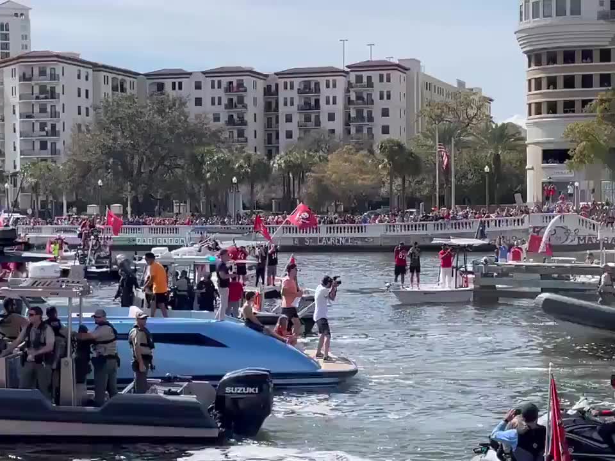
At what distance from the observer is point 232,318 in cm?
2349

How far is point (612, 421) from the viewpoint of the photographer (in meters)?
15.6

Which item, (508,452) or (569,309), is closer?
(508,452)

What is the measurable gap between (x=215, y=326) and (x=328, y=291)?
3.93 metres

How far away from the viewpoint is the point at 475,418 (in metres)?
20.0

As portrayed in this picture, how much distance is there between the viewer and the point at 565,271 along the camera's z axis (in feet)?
124

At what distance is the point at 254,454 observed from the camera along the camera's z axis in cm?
1705

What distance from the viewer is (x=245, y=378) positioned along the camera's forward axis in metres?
17.3

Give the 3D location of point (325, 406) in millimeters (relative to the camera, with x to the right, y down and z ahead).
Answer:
(311, 3014, 20530)

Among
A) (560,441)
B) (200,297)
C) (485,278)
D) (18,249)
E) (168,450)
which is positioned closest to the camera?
(560,441)

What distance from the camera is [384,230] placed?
77.6 metres

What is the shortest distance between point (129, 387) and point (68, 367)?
1.35m

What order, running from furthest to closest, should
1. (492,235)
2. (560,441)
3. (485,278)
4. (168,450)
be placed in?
(492,235), (485,278), (168,450), (560,441)

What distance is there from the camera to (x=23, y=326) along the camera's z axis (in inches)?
694

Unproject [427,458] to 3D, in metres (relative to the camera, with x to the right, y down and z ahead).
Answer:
(1.71, 3.25, 17.16)

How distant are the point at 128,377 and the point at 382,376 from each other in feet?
20.0

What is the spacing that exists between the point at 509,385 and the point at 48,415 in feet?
33.6

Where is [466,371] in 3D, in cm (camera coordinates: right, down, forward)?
(332, 296, 2530)

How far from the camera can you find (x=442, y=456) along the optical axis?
17.3 metres

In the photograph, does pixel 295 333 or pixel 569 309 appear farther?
pixel 569 309

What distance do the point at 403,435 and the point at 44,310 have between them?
20.4 ft

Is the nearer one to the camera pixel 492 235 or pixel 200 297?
pixel 200 297

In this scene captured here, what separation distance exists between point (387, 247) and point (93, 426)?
6000cm
